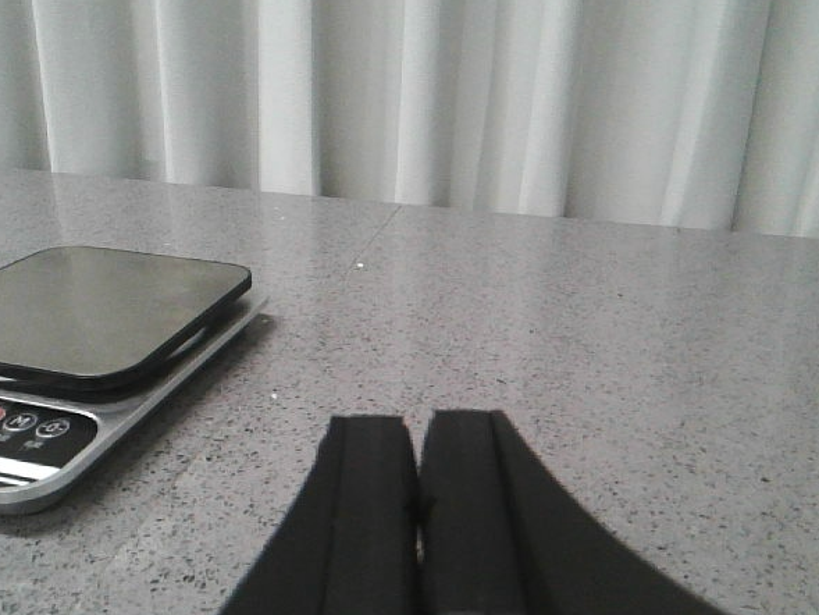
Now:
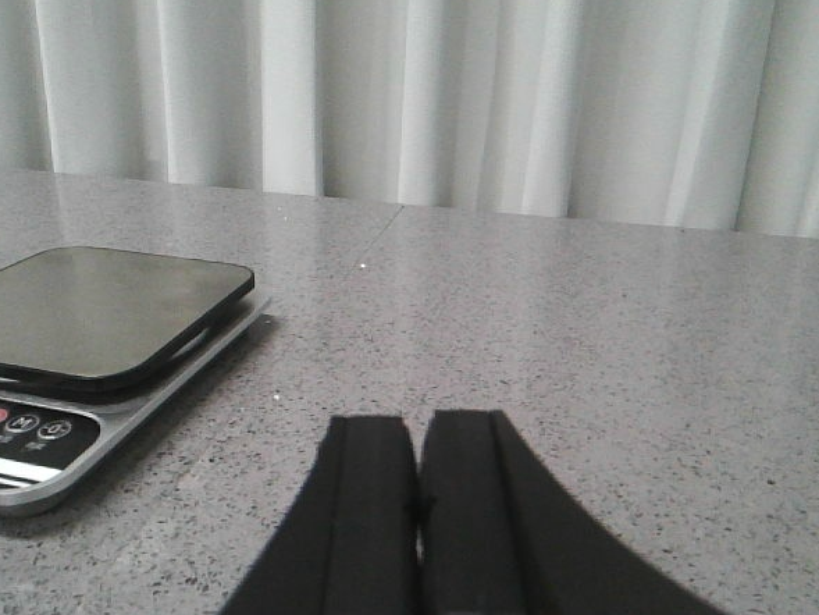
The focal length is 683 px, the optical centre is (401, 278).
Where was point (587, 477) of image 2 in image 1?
[583, 475]
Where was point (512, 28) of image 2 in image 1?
[509, 28]
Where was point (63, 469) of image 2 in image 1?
[61, 468]
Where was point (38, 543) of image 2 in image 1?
[36, 541]
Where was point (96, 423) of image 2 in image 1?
[94, 422]
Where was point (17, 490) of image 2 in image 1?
[15, 488]
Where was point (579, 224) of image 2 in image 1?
[575, 224]
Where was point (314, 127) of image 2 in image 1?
[312, 126]
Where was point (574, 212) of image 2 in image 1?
[571, 211]
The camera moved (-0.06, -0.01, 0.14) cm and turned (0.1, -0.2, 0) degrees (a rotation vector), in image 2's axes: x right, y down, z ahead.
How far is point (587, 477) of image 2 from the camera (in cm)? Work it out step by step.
In image 1: (583, 475)
Lens distortion: small
Without the rotation = (583, 475) rotated by (-0.1, 0.2, 0) degrees = (586, 476)
Shift in x = 586 - 587 = -1 px, too small to triangulate
Depth by eye ≈ 28.9 cm
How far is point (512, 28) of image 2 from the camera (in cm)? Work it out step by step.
In image 1: (509, 28)
Lens distortion: small
Without the rotation = (509, 28) rotated by (-0.1, 0.2, 0) degrees = (511, 29)
Shift in x = 511 - 512 = -1 px, too small to triangulate
Depth by eye ≈ 65.5 cm
